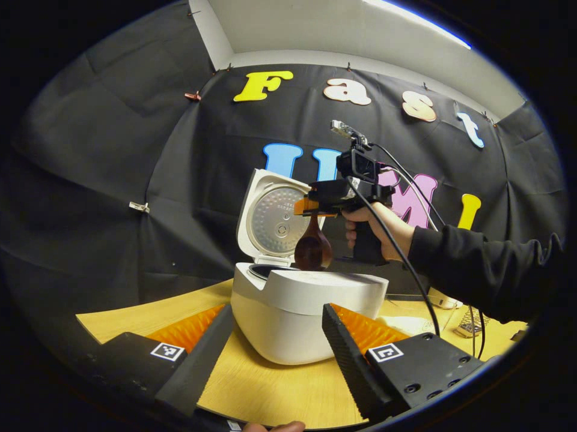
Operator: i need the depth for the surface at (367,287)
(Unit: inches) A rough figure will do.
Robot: About 9 inches
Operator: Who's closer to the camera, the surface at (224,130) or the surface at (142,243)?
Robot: The surface at (142,243)
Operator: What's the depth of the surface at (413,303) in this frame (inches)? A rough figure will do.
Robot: About 25 inches
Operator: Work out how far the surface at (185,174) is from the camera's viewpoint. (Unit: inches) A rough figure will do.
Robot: About 30 inches
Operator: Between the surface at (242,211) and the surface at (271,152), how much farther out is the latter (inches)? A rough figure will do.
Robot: About 11 inches
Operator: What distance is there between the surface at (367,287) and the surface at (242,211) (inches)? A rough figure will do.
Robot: About 13 inches
